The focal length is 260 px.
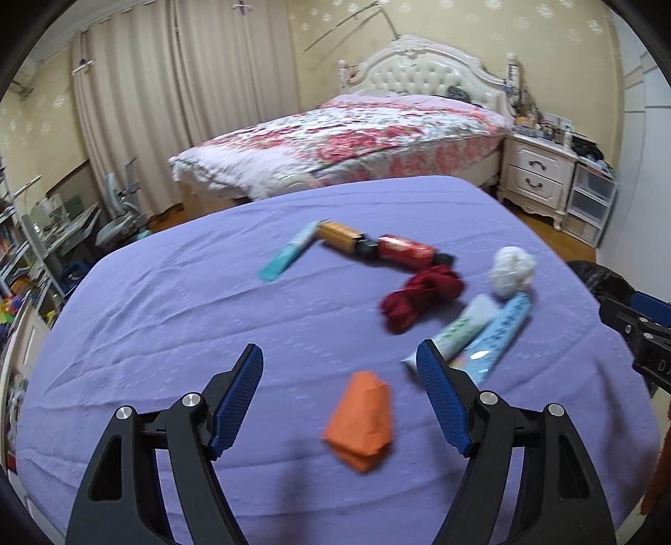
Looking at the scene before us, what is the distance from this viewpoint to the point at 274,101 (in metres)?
2.38

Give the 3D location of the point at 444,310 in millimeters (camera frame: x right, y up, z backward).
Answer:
(81, -22, -186)

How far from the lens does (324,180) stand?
0.55 metres

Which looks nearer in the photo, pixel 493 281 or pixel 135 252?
pixel 493 281

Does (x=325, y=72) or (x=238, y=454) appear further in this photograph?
(x=325, y=72)

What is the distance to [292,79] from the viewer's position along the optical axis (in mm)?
2356

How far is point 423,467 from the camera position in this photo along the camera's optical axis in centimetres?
10.8

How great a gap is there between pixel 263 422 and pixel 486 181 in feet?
5.53

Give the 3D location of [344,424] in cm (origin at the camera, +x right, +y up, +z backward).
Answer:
(0.3, -7.6, -12.3)

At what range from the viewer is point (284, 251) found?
10.33 inches

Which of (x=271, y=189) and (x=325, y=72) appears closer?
(x=271, y=189)

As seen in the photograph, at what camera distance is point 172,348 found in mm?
188

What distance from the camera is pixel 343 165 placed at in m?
0.58

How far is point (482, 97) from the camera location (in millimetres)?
1391

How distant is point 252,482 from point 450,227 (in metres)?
0.30

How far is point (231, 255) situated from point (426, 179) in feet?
1.06

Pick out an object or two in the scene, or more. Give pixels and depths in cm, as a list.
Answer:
- light blue tube (499, 331): 15.3 cm
- orange wad (361, 419): 12.2 cm
- purple cover (168, 319): 21.7 cm
- white-green tube (459, 329): 15.9 cm

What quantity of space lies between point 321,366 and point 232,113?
2.93 m
